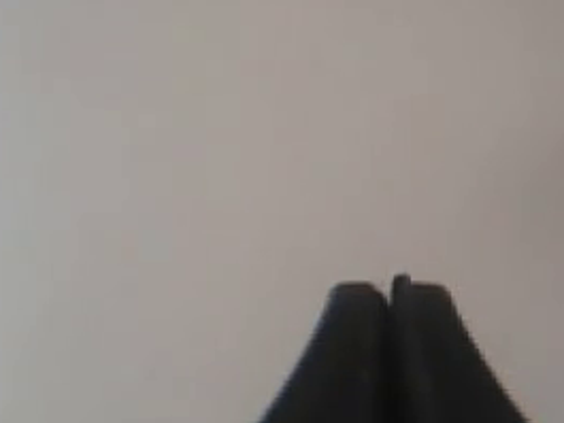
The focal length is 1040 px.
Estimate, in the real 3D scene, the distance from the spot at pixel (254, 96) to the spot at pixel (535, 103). ~9.6 centimeters
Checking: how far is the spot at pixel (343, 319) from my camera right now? ~10.7 centimeters
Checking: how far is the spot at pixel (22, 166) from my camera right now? ~31.2 centimeters
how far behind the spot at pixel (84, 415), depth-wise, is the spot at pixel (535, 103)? ~9.4 centimeters
